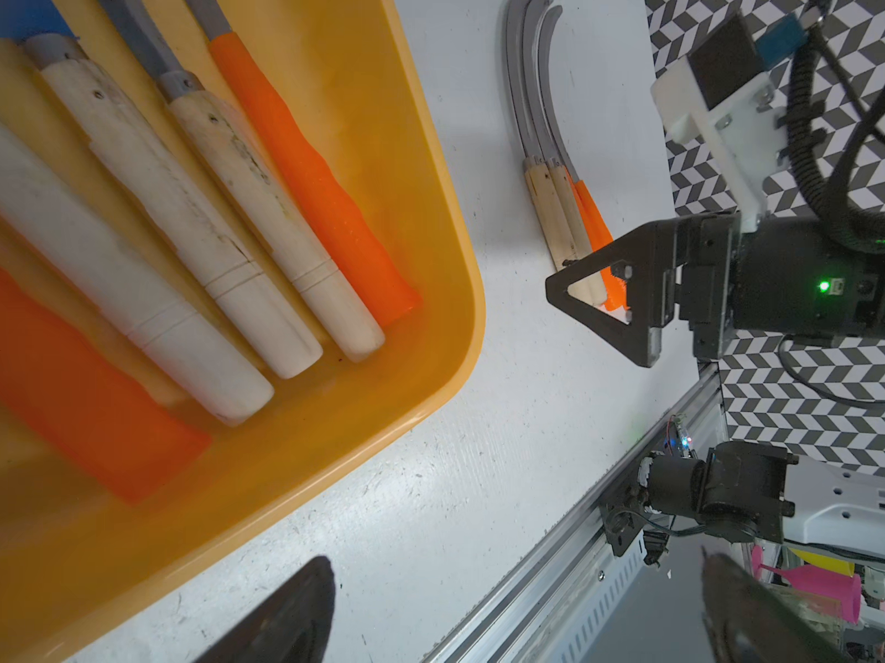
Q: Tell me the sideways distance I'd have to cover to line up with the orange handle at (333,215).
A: That's 3.1 in to the left.
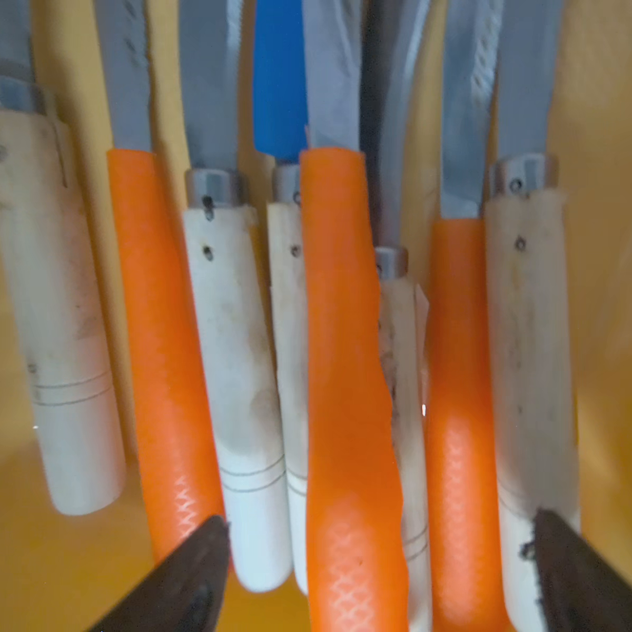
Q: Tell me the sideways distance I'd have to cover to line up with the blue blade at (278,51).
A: That's 0.9 in to the left.
